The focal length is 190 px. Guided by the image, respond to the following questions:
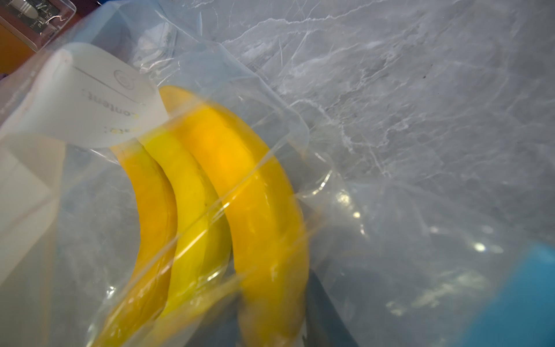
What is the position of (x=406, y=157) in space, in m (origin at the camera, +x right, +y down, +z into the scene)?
(0.084, -0.007, 0.120)

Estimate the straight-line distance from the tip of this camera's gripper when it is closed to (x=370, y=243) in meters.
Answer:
0.062

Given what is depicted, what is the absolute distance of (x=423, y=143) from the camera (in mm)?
119

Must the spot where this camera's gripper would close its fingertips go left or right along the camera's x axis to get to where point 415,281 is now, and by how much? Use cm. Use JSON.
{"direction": "right", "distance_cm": 7.6}

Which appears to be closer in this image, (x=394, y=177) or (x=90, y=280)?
(x=394, y=177)

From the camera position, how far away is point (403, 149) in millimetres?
122

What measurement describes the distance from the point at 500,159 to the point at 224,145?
0.479 ft

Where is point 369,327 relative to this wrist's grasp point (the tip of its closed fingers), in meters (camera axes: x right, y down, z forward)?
(0.052, 0.029, 0.009)

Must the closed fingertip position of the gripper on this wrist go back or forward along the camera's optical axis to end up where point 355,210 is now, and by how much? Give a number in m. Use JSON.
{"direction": "forward", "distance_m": 0.028}

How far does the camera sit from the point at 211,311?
6.9 centimetres

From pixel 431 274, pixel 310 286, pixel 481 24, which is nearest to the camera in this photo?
pixel 310 286

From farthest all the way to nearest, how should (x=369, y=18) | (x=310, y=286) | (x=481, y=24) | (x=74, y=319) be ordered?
(x=74, y=319)
(x=369, y=18)
(x=481, y=24)
(x=310, y=286)

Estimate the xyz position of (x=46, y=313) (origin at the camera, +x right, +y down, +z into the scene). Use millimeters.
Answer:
(-237, 142, 206)

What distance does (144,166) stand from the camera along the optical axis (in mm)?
119

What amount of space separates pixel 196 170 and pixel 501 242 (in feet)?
0.514

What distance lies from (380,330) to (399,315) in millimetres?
12

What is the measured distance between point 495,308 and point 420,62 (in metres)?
0.136

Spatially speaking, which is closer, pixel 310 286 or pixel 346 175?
pixel 310 286

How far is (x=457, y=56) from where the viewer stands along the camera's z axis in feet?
0.411

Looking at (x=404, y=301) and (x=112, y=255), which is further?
(x=112, y=255)

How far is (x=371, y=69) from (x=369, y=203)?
9.4 centimetres

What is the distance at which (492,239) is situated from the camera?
96 mm

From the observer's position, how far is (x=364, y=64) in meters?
0.148

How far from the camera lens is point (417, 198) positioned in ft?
0.369

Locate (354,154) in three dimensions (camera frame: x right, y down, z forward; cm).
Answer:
(5.7, -0.9, 13.2)

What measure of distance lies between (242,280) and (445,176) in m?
0.121

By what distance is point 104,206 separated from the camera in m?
0.219
